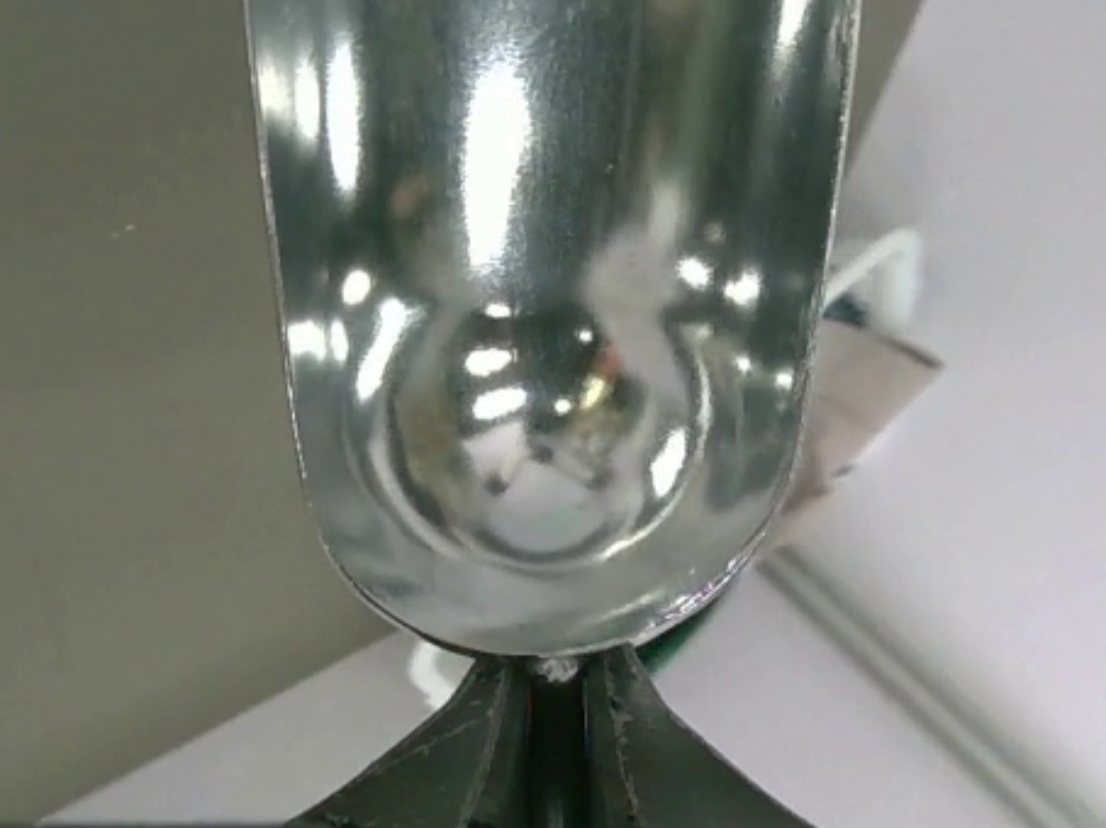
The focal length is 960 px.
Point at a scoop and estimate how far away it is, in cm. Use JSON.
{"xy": [551, 142], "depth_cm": 10.5}
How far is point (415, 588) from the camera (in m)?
0.113
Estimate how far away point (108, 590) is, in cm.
43.1
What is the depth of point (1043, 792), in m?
0.695
